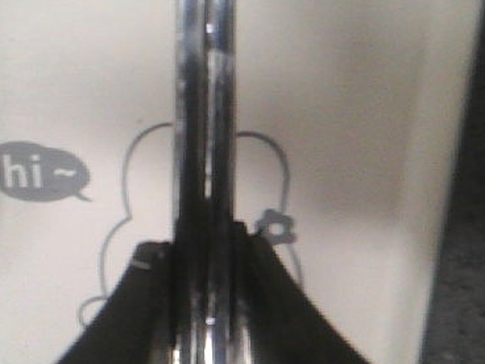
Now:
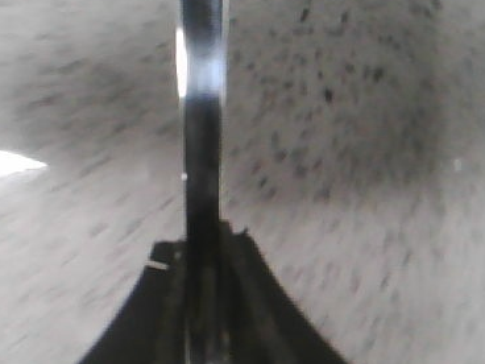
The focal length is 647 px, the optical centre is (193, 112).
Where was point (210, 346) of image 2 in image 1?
on the gripper
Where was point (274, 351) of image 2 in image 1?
on the gripper
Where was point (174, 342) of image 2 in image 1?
on the gripper
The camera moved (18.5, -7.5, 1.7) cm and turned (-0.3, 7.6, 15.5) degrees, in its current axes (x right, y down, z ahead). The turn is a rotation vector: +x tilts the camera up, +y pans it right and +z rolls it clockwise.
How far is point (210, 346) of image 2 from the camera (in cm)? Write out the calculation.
Match in image 1: it moves with the camera, so can't triangulate
Depth by eye ≈ 9.9 cm
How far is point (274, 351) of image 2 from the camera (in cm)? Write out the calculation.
Match in image 1: it moves with the camera, so can't triangulate
Depth by eye ≈ 7.8 cm
